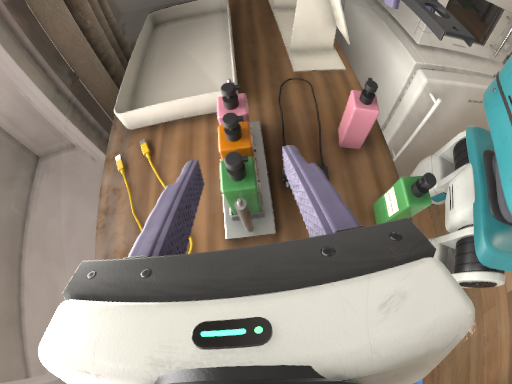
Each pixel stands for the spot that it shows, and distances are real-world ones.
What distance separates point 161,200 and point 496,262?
552 millimetres

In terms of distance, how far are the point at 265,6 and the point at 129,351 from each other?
91.2 centimetres

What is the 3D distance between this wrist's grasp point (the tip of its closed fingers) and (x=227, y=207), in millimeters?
207

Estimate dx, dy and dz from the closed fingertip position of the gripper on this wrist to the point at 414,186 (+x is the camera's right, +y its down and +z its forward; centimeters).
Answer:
(21.8, 1.5, 7.3)

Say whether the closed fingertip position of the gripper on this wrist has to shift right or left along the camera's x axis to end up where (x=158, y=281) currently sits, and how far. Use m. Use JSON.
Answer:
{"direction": "left", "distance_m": 0.019}

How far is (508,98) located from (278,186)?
0.42 m

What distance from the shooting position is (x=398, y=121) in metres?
0.66

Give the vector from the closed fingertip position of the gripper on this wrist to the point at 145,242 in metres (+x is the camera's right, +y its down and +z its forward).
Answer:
(-0.040, 0.045, -0.101)

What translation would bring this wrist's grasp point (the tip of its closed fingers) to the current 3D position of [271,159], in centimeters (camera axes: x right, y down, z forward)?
(4.0, -3.7, 24.2)

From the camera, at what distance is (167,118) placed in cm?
48.9

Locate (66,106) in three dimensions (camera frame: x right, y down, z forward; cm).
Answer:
(-58.2, -26.3, 57.8)

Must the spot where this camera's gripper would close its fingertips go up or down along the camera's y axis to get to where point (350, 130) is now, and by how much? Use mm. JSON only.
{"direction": "up", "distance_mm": 83}

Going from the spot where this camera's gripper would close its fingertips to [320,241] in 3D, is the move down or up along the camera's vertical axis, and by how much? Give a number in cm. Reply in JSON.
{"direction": "down", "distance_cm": 3.8}

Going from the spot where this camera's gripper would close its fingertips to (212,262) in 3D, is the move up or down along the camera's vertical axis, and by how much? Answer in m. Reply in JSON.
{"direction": "down", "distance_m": 0.044}

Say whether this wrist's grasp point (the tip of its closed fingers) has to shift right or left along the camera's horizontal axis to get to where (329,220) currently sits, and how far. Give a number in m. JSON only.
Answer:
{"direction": "right", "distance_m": 0.043}

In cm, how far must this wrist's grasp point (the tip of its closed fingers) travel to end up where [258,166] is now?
22.4

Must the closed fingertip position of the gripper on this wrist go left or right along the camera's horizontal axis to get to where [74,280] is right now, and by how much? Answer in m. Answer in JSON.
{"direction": "left", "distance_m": 0.056}

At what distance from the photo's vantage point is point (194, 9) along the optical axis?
652mm

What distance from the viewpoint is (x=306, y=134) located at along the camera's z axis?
18.27 inches

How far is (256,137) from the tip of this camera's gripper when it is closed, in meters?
0.26
